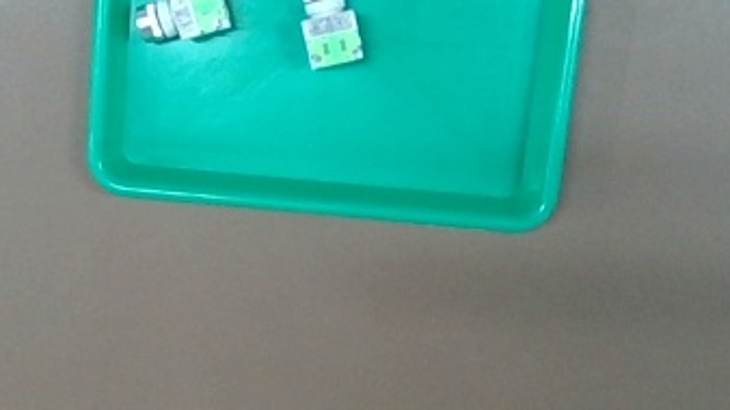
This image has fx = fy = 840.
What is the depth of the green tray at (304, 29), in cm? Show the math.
True span ≈ 33.6 cm
Edge pixels: (98, 14), (578, 50)
Span in the image = sqrt((578 - 98)^2 + (50 - 14)^2) = 481 px
Depth = focal length * true span / span in the image = 840 * 33.6 / 481 = 58.7 cm
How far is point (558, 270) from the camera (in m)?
0.627
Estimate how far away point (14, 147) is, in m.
0.633
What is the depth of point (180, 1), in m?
0.579
